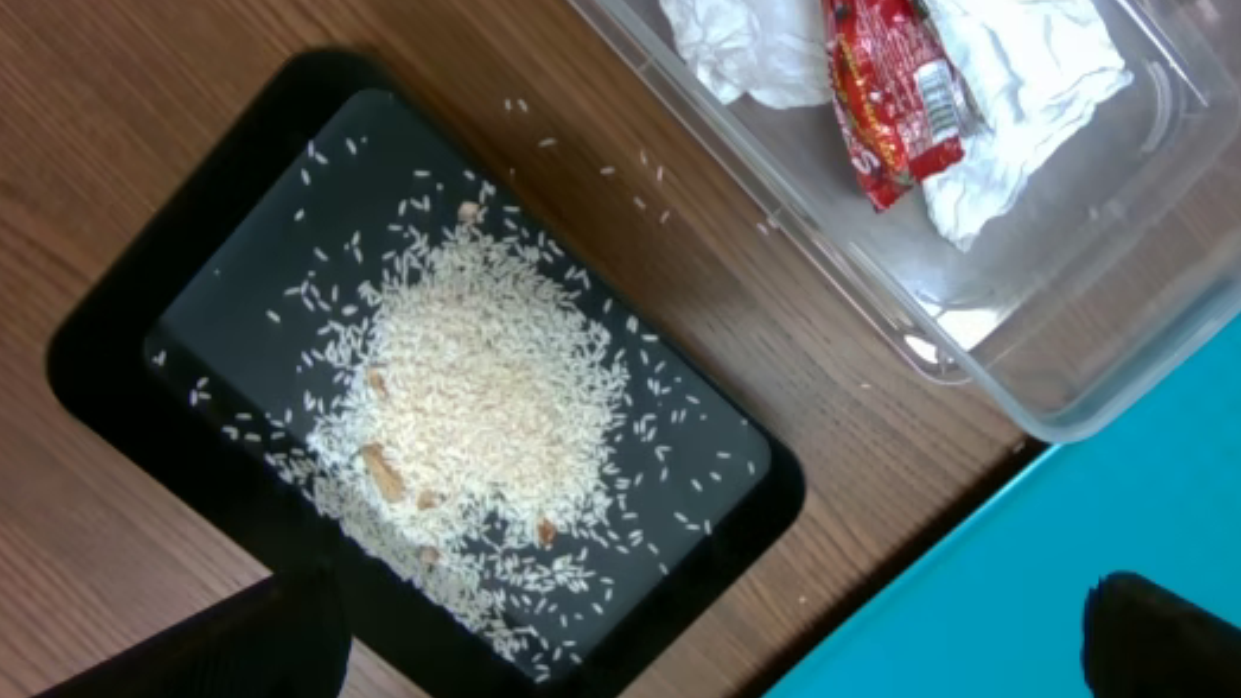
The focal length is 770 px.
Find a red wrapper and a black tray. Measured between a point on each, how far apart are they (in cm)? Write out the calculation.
Red wrapper: at (900, 110), depth ≈ 31.8 cm
Black tray: at (331, 146), depth ≈ 33.0 cm
Offset across the image ≈ 24.2 cm
Depth offset = 33.0 − 31.8 = 1.2 cm
Distance = √(offset across the image² + depth offset²) = √(24.2² + 1.2²) = 24.2 cm
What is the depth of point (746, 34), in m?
0.310
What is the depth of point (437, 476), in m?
0.355
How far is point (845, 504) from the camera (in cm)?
37.3
